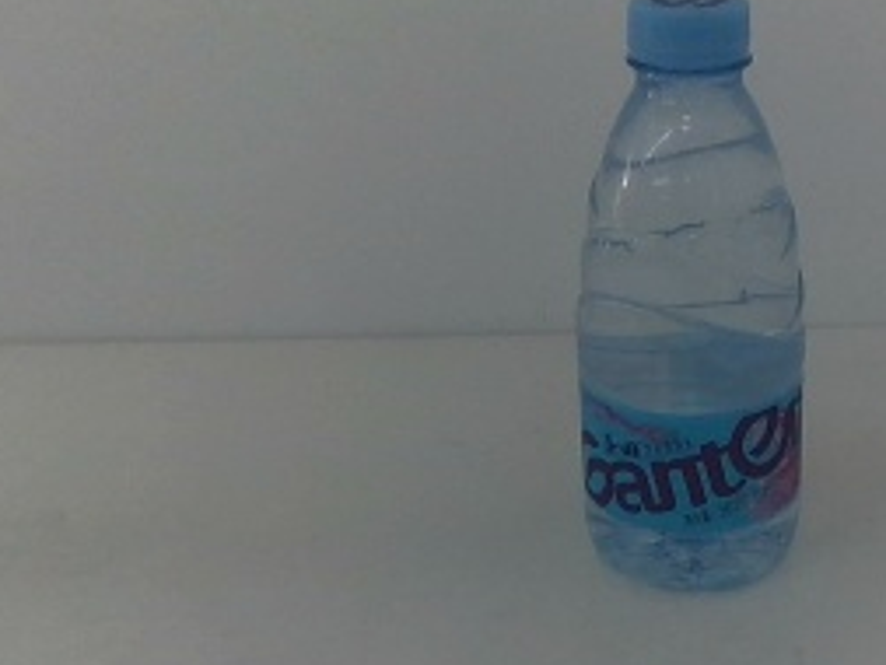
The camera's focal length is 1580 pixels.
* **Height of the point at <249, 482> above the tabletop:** 0 mm
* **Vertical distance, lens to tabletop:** 252 mm
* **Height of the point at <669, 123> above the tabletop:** 136 mm
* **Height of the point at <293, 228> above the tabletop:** 42 mm
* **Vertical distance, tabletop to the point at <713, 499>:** 35 mm
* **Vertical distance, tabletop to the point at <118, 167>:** 66 mm
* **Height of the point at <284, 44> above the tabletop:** 112 mm
